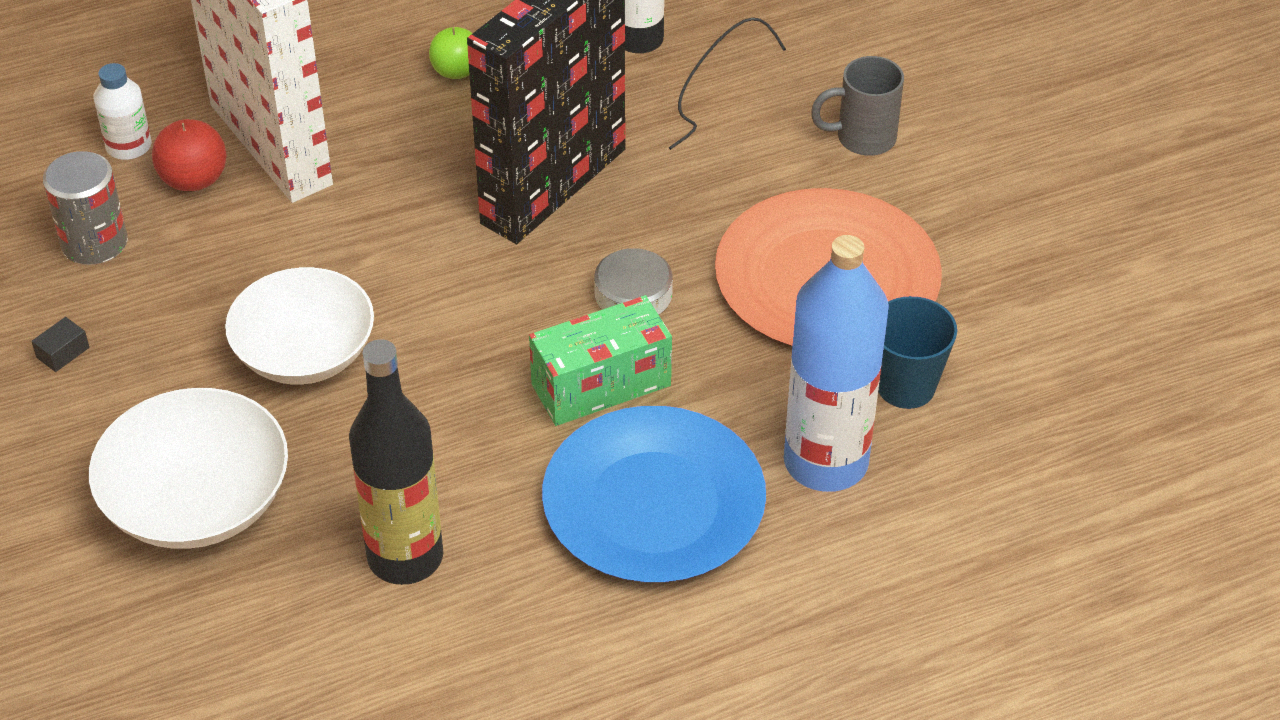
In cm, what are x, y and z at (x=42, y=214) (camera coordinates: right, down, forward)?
(-67.7, -16.5, 254.0)

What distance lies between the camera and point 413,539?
2.15 metres

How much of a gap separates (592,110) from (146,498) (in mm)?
657

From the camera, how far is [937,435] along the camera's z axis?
2.33 m

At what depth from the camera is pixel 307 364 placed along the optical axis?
2385mm

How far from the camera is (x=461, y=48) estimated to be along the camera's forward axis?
8.703 ft

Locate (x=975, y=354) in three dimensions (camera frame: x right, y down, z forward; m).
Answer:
(0.360, -0.006, 2.403)

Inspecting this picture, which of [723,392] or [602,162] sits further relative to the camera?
[602,162]

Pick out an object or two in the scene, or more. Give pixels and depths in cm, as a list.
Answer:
- box [544, 106]: 241.3 cm

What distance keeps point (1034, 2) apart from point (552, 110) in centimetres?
71.0

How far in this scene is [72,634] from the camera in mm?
2160

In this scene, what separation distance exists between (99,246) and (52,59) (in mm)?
366

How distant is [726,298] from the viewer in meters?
2.43

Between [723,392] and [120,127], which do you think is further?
[120,127]

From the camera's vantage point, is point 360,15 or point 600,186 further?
point 360,15

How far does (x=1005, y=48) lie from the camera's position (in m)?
2.73

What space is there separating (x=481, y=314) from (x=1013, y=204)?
62.2 centimetres

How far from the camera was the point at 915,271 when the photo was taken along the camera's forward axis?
2.47 metres
